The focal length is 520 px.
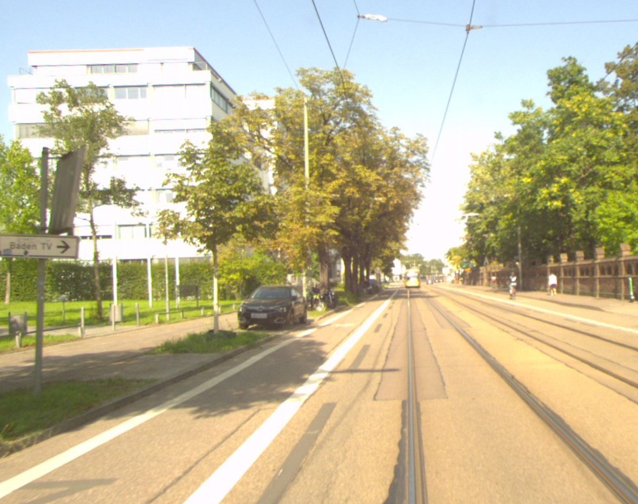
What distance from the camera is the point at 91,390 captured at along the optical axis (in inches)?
353

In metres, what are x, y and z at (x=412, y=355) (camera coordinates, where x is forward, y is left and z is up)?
(10.85, -2.10, -2.25)

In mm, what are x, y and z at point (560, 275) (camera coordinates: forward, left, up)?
(34437, -17551, -1650)

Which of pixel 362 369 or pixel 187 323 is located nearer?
pixel 362 369

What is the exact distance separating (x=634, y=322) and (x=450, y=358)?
9651 millimetres

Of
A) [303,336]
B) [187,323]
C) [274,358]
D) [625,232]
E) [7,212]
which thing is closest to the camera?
[274,358]

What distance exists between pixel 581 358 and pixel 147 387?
25.9 feet

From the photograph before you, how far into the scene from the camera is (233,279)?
41.7 m

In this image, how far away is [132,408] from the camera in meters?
7.84

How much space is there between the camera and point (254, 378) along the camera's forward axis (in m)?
9.66

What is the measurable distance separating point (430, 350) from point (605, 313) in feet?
43.2

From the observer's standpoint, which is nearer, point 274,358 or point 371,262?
point 274,358

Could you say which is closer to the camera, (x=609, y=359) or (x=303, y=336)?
(x=609, y=359)

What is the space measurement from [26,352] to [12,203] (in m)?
26.5

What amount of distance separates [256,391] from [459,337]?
23.5ft

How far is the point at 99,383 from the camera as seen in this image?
381 inches

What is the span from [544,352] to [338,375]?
4.51 metres

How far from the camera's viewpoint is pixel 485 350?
10.8m

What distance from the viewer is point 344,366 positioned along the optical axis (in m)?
10.1

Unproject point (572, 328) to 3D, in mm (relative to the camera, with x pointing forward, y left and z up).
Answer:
(14332, -7718, -2313)

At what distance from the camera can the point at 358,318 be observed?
22112 millimetres

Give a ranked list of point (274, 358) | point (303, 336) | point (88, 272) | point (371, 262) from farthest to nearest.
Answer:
point (371, 262), point (88, 272), point (303, 336), point (274, 358)

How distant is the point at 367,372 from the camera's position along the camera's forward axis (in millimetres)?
9195
